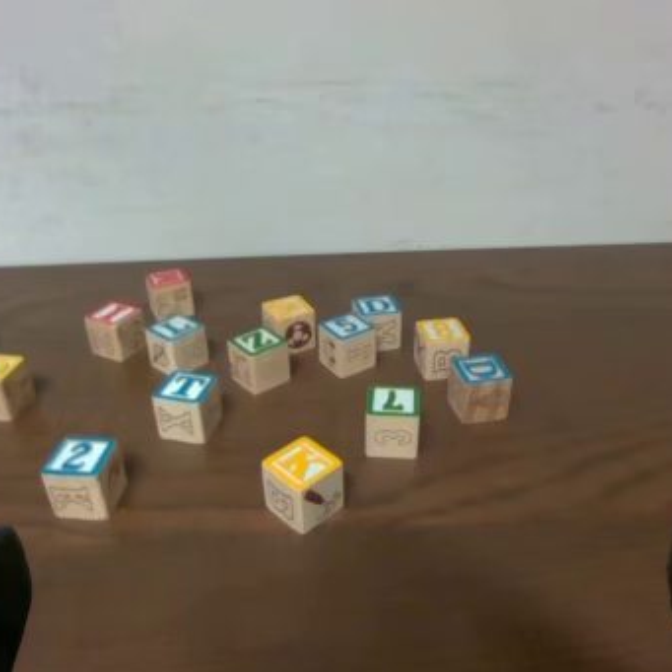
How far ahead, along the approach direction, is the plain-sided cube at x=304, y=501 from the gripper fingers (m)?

0.18

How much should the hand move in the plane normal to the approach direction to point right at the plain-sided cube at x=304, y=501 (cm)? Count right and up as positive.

-2, -12

